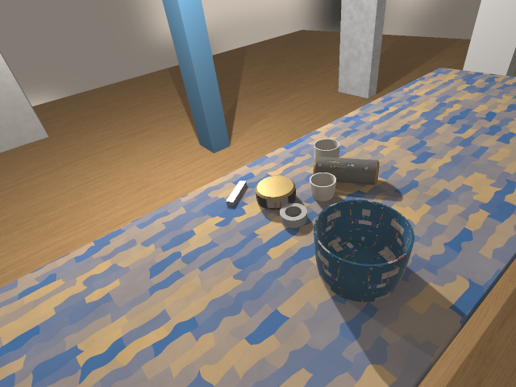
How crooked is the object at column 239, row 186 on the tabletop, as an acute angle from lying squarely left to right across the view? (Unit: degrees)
71 degrees
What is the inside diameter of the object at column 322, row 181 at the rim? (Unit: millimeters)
49 millimeters
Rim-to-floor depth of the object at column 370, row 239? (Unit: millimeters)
83 millimeters
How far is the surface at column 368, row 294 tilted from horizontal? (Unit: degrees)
84 degrees
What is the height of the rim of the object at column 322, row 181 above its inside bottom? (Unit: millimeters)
38 millimeters
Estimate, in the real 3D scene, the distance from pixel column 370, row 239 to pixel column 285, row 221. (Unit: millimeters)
155 millimeters
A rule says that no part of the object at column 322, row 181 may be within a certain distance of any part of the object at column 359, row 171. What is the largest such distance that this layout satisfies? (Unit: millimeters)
9 millimeters
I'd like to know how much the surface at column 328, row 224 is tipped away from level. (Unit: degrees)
88 degrees
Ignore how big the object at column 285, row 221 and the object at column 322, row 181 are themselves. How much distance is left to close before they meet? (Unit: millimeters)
44 millimeters
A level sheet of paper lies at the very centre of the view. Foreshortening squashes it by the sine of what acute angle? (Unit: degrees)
36 degrees
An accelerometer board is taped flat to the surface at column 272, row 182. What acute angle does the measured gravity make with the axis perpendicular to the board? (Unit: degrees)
0 degrees
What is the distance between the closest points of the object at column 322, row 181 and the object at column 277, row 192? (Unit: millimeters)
30 millimeters
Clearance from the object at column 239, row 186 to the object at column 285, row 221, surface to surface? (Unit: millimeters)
111 millimeters
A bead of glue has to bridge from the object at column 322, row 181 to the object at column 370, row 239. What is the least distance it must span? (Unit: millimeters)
106 millimeters
